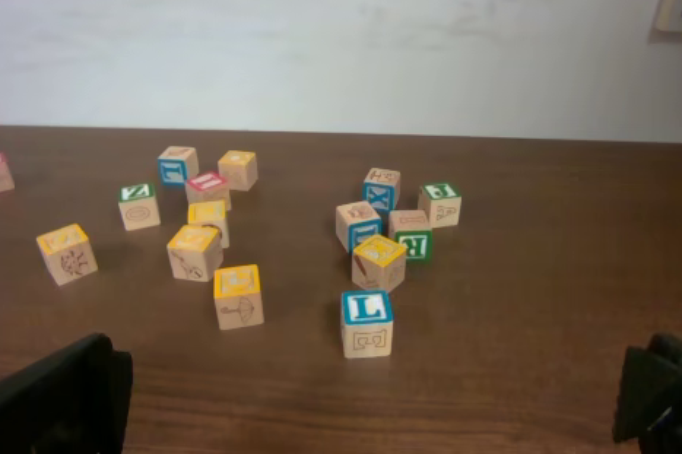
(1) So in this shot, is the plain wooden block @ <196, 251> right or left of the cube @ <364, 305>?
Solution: Left
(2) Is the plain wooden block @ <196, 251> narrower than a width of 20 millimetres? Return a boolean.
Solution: False
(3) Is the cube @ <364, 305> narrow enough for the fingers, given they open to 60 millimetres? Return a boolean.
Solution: True
